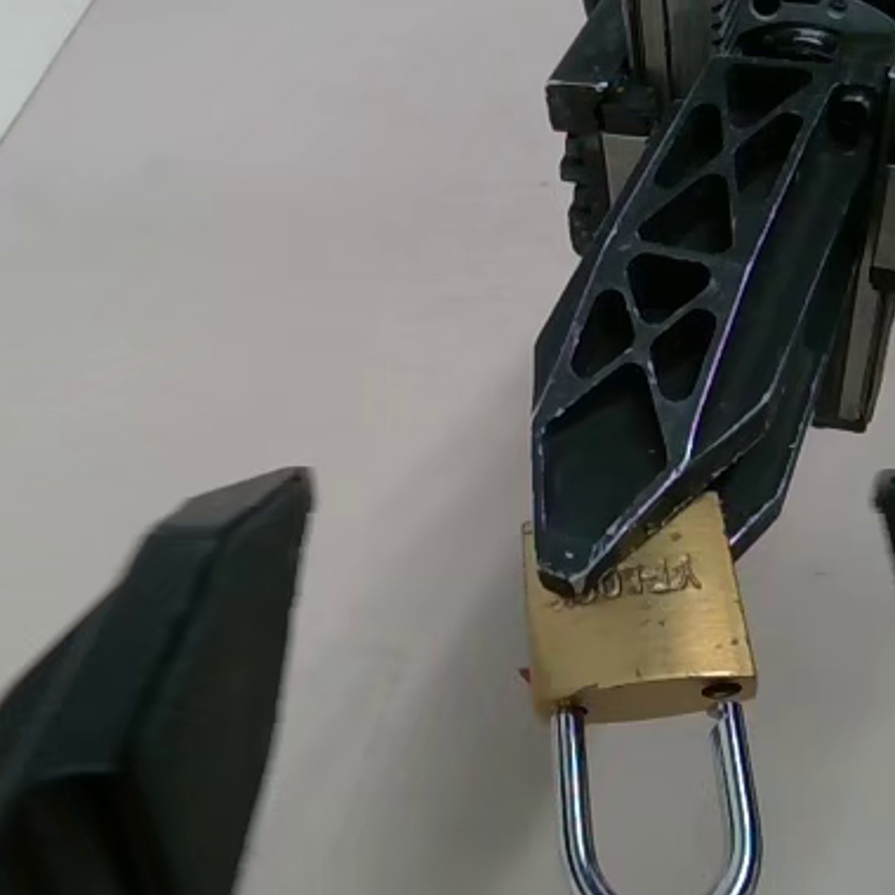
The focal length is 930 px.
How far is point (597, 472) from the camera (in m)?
0.10
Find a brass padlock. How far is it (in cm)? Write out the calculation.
Pixel: (651, 646)
Edges: (531, 633), (737, 595)
Span in pixels = sqrt((737 - 531)**2 + (633 - 595)**2) = 209 px
Actual span ~ 2.1 cm
Distance from the camera = focal length * actual span / span in pixels = 930 * 2.1 / 209 = 9.3 cm
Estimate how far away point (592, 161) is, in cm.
13.3
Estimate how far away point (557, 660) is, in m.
0.09
